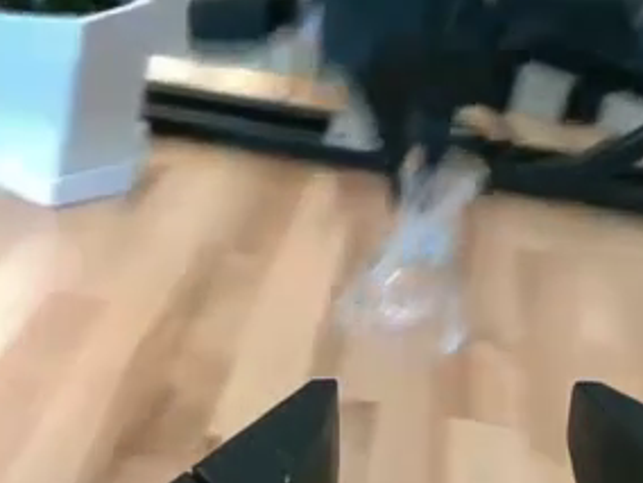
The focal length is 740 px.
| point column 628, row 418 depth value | 8.6 centimetres. |
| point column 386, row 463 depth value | 38.9 centimetres. |
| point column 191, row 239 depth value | 55.0 centimetres. |
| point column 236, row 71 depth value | 80.1 centimetres. |
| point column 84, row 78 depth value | 52.7 centimetres. |
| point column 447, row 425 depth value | 41.5 centimetres. |
